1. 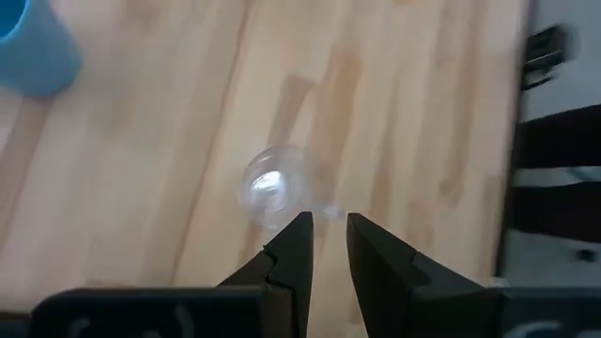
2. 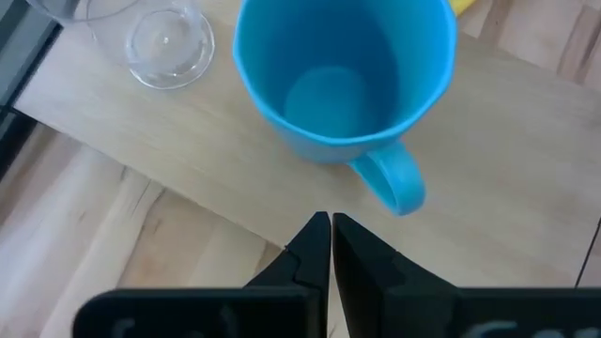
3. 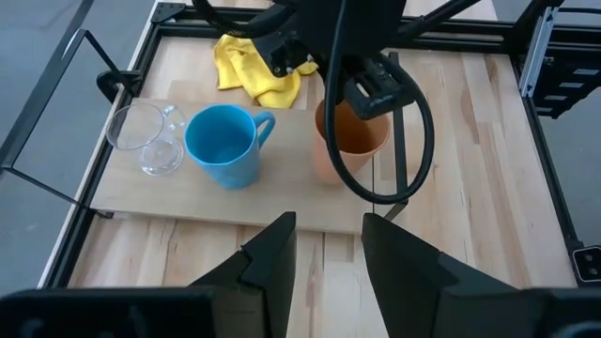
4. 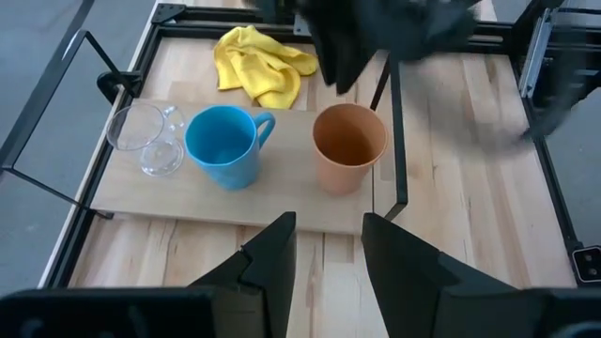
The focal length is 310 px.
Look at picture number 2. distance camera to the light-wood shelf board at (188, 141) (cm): 21.6
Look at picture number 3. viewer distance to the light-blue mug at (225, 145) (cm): 45.4
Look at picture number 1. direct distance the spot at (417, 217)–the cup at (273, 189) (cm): 17.6
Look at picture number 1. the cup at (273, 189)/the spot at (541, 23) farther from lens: spot at (541, 23)
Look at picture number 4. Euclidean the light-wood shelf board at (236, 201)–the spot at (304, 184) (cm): 10.3
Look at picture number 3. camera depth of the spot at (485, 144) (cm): 53.4
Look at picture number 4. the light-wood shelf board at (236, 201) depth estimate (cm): 43.9
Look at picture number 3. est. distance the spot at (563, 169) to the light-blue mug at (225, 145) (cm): 156.7
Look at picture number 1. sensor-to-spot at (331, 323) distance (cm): 33.3
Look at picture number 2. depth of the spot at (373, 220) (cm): 20.6
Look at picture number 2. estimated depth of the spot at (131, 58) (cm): 22.5
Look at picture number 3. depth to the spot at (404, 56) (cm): 62.2
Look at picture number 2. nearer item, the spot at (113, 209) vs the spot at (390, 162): spot at (390, 162)
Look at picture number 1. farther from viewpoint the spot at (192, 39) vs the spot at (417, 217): spot at (417, 217)
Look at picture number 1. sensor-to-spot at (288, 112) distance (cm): 32.4
